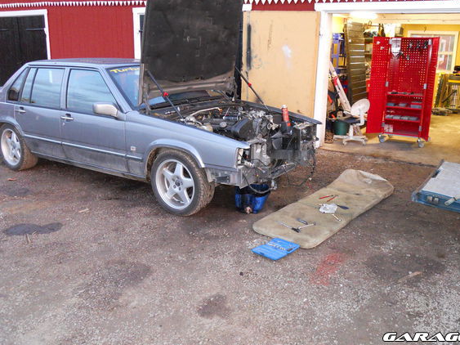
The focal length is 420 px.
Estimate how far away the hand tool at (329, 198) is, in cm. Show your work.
Opposite edges: (318, 198), (337, 196)
Real span across the line of sight ≈ 19.7 cm
Span in the image = √((337 - 318)² + (198 - 196)²) = 19 px
Distance from the camera = focal length × real span / span in the image = 420 × 19.7 / 19 = 435.5 cm
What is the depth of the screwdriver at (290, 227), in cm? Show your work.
Opposite edges: (279, 223), (300, 230)
Real span across the line of sight ≈ 20.1 cm
Span in the image = √((300 - 279)² + (230 - 223)²) = 22 px
Distance from the camera = focal length × real span / span in the image = 420 × 20.1 / 22 = 383.7 cm
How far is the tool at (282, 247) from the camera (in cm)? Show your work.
Opposite edges: (268, 244), (297, 245)
Real span across the line of sight ≈ 24.4 cm
Span in the image = √((297 - 268)² + (245 - 244)²) = 29 px
Distance from the camera = focal length × real span / span in the image = 420 × 24.4 / 29 = 353.4 cm
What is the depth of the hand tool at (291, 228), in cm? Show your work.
Opposite edges: (279, 223), (300, 230)
Real span across the line of sight ≈ 19.9 cm
Span in the image = √((300 - 279)² + (230 - 223)²) = 22 px
Distance from the camera = focal length × real span / span in the image = 420 × 19.9 / 22 = 379.9 cm
